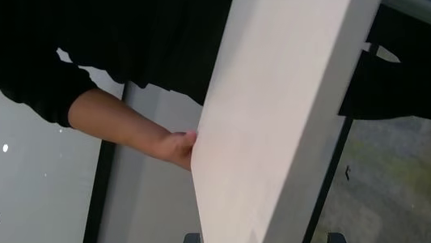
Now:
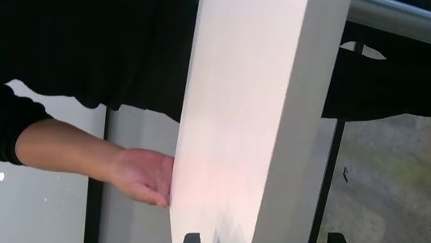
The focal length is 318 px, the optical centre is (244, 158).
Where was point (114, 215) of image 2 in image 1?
[120, 189]
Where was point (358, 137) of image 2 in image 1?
[363, 137]
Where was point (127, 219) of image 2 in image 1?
[131, 195]
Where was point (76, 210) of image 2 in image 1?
[84, 180]
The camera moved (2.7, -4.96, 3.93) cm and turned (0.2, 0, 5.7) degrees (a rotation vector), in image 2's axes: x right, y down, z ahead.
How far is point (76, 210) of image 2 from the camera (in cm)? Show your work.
Same point in image 1: (84, 180)
Lens distortion: small
Corrected for the turn = (84, 180) rotated by (-0.2, 0, -5.7) degrees = (87, 197)
Disparity in y = 197 - 210 = -13 px
Pixels from centre = 197 - 158 = 39 px
Depth = (focal length × move down - pixels from centre × move ahead) / disparity = (318 × (-4.96) - 39 × 3.93) / (-13) = (-1577.28 - 153.27) / (-13) = -1730.55 / (-13) = 133.1 cm
